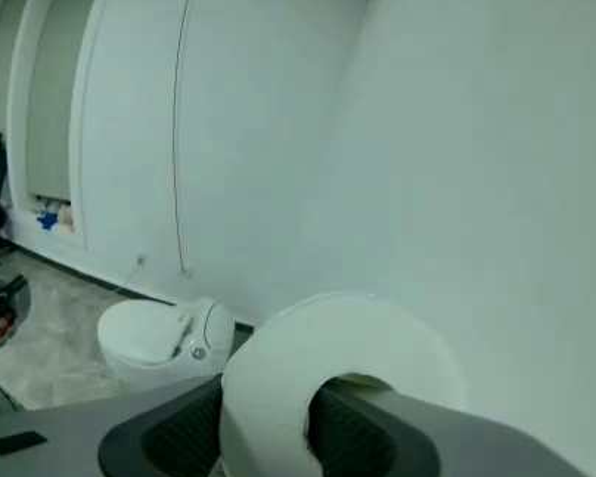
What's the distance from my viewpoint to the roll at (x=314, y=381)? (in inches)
About 3.1 in.

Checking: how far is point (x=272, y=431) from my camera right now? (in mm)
About 70 mm from the camera.

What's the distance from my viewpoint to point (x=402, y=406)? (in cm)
I'd say 6.5 cm.

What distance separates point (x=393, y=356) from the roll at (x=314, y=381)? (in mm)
Around 36 mm, point to point.

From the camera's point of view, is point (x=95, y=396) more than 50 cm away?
Yes.

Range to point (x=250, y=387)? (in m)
Maybe 0.076 m.

